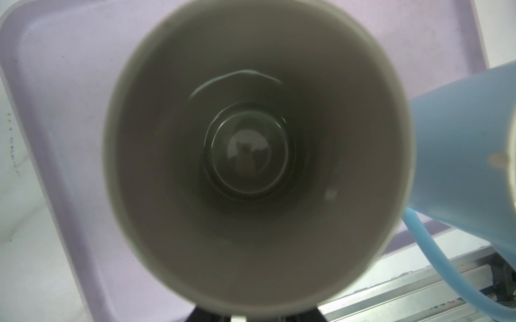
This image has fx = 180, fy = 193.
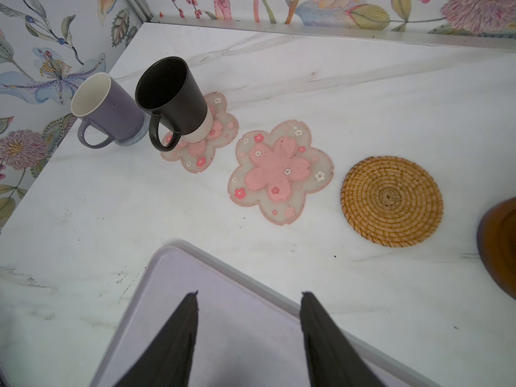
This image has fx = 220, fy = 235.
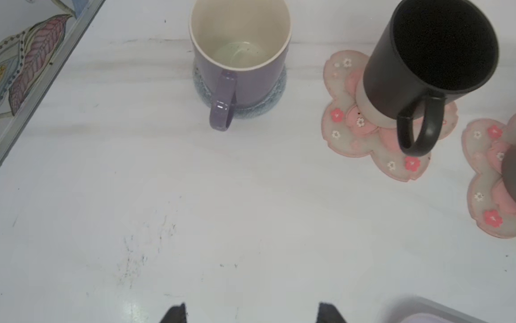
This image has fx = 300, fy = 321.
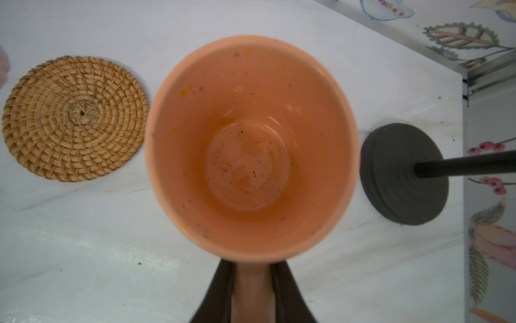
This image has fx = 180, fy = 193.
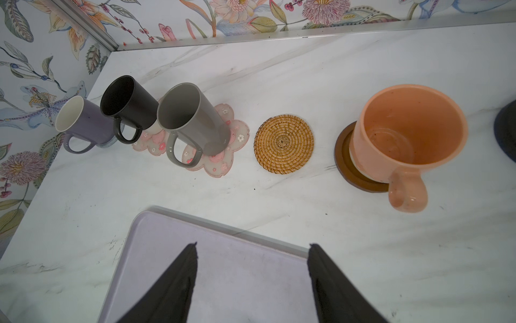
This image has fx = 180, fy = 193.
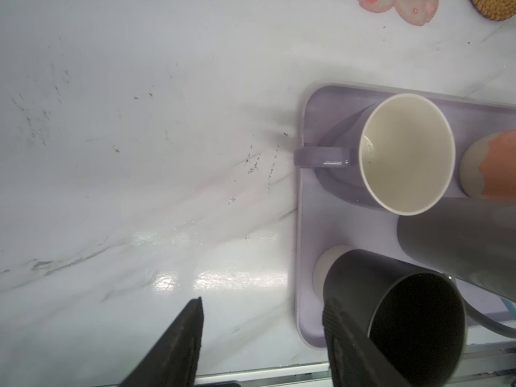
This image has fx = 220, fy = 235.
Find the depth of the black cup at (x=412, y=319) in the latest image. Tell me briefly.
19.7 centimetres.
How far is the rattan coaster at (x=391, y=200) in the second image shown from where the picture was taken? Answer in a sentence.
The depth is 26.8 centimetres.
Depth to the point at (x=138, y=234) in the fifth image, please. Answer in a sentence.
I'd estimate 35.7 centimetres.
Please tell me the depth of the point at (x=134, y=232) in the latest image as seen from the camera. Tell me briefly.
Maybe 21.4 centimetres.
